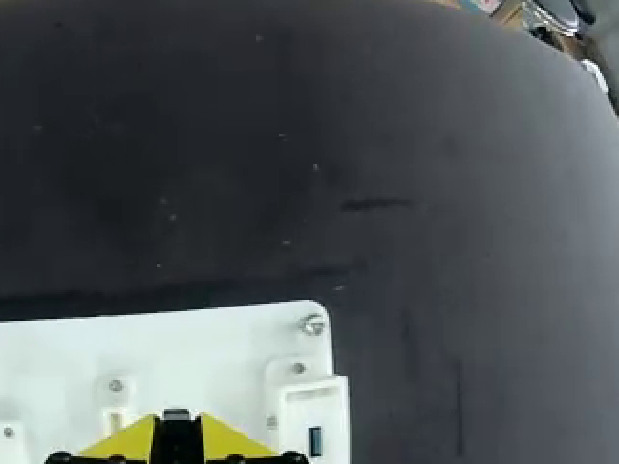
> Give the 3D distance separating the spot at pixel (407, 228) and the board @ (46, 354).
18.8 centimeters
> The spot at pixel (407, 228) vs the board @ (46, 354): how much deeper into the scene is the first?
8.1 centimeters
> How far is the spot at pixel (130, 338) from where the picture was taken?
15.0 centimeters
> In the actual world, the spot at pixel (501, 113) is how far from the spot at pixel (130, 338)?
29.0 centimeters
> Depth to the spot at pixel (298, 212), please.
19.8 centimeters
